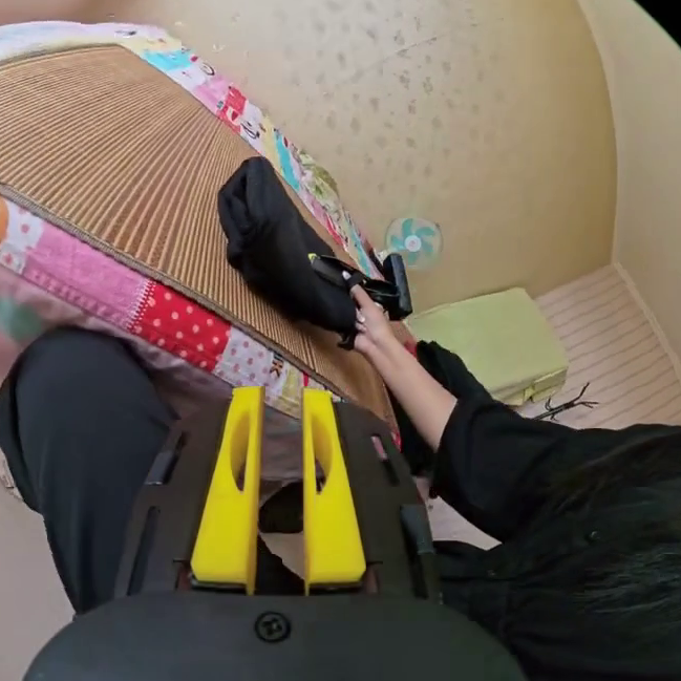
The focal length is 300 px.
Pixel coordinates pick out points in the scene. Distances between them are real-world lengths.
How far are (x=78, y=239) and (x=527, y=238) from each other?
8.502 ft

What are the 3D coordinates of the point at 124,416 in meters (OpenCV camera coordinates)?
(-0.158, 0.050, 0.174)

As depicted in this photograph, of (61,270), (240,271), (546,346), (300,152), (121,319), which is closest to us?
(61,270)

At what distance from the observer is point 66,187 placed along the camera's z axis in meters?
0.19

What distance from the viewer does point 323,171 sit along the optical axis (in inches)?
54.04

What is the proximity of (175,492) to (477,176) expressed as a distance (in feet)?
6.90

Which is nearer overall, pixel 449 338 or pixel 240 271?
pixel 240 271

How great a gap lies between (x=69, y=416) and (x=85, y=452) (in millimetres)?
31

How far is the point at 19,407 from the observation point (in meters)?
0.14

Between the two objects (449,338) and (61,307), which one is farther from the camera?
(449,338)

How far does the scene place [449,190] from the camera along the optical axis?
168.7 cm

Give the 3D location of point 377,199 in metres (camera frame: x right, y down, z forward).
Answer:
(0.233, -0.823, 1.672)

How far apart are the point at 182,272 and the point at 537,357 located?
2465 millimetres

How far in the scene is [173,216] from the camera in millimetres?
314

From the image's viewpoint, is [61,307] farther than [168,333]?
No

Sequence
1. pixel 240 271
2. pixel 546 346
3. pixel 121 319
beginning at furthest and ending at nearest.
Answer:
pixel 546 346, pixel 240 271, pixel 121 319

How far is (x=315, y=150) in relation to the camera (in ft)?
4.57

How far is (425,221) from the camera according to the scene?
1.61 m

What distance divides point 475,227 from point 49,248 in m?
2.23

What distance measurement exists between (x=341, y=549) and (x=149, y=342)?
26.4cm

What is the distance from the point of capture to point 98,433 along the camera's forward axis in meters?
0.15

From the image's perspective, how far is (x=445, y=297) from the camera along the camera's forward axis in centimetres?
241.2

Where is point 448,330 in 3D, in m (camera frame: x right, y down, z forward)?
(0.884, -0.106, 2.389)
